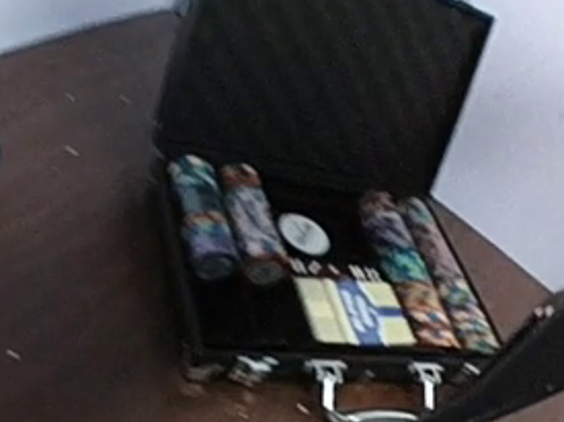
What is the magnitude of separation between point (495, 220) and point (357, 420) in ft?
1.367

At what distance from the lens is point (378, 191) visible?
2.220 feet

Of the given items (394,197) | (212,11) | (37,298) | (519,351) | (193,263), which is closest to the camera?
(519,351)

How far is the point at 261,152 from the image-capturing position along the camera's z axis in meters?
0.622

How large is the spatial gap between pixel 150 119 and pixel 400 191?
260 millimetres

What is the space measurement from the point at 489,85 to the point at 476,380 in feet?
2.109

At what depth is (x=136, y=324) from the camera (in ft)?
1.556

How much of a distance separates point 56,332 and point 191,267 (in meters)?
0.111

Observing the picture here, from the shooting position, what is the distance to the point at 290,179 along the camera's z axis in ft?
2.104

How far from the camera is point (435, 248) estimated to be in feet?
2.095

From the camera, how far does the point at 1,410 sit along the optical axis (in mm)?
378

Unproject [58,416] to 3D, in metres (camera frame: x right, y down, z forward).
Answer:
(-0.137, 0.123, 0.393)

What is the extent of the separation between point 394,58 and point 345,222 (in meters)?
0.163

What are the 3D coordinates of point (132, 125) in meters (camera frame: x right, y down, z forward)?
(-0.142, -0.083, 0.649)

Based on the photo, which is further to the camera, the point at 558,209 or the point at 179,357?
the point at 558,209

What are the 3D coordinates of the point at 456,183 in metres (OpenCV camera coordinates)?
(0.213, -0.037, 0.833)

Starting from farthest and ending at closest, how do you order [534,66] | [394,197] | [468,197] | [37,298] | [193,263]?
[468,197]
[534,66]
[394,197]
[193,263]
[37,298]

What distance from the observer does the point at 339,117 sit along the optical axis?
0.640 metres

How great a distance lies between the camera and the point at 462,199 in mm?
835

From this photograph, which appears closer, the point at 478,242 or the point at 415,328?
the point at 415,328

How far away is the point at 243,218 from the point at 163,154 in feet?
0.307

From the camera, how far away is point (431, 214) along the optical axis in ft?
2.256

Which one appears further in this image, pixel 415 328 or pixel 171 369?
pixel 415 328
